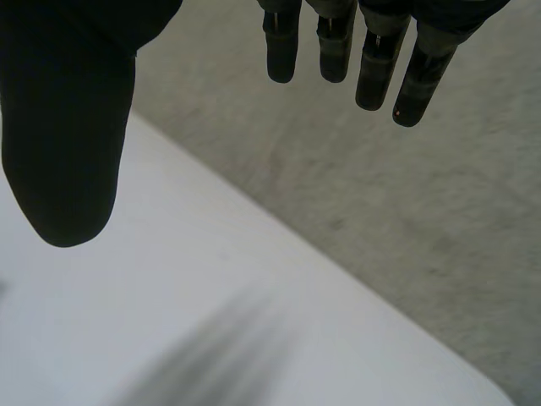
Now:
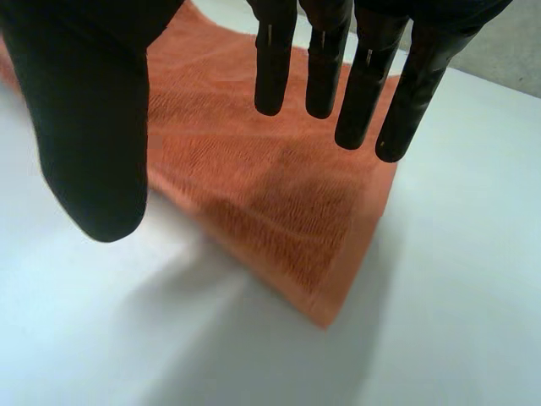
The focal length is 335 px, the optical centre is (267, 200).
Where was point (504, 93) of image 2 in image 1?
[384, 310]
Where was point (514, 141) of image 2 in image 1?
[383, 372]
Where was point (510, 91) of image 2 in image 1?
[390, 308]
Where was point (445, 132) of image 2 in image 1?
[328, 353]
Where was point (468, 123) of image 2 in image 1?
[350, 344]
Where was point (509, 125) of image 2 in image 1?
[382, 351]
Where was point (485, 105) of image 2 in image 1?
[368, 322]
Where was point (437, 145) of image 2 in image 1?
[318, 371]
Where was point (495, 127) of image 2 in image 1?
[371, 352]
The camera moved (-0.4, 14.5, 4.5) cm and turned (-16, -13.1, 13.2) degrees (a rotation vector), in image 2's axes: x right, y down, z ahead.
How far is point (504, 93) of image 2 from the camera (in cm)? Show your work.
In image 1: (384, 310)
Lens distortion: small
With the camera's turn undone = (384, 310) rotated by (16, 13.1, -13.2) degrees = (485, 180)
Shift in y = 180 - 93 = 87 px
Pixels from centre = 180 - 200 = -20 px
Depth = (focal length * move down - pixels from centre * move ahead) / shift = (335 * 14.5 - (-20) * 4.5) / 87 = (4857.5 - (-90)) / 87 = 4947.5 / 87 = 56.9 cm
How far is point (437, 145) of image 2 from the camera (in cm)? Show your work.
In image 1: (318, 371)
Lens distortion: small
With the camera's turn undone = (318, 371) rotated by (16, 13.1, -13.2) degrees = (419, 250)
Shift in y = 250 - 145 = 105 px
Pixels from centre = 250 - 200 = 50 px
Depth = (focal length * move down - pixels from centre * move ahead) / shift = (335 * 14.5 - 50 * 4.5) / 105 = (4857.5 - 225) / 105 = 4632.5 / 105 = 44.1 cm
